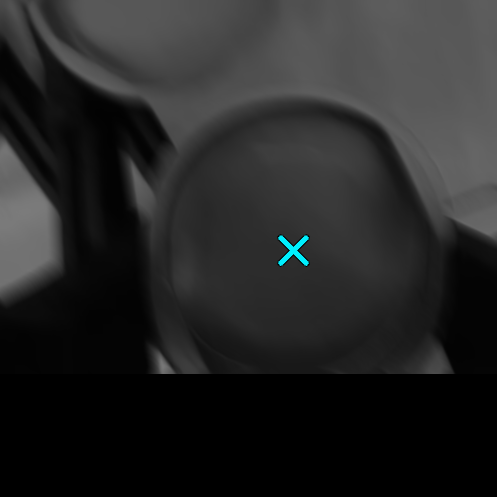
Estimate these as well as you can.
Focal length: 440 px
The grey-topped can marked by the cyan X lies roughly 1.5 cm from the fingertips.
